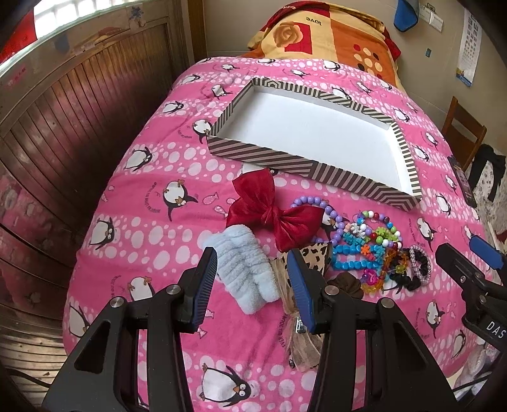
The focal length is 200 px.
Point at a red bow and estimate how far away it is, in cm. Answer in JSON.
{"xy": [272, 212], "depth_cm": 20.9}
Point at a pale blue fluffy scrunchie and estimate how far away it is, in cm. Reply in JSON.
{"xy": [244, 273], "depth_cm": 16.2}
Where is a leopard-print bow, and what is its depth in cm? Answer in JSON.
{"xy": [314, 257], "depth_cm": 17.3}
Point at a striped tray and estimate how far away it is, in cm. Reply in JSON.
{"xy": [276, 158], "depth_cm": 24.4}
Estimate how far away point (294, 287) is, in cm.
9.7
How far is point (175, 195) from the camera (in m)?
0.243
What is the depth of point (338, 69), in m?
0.416
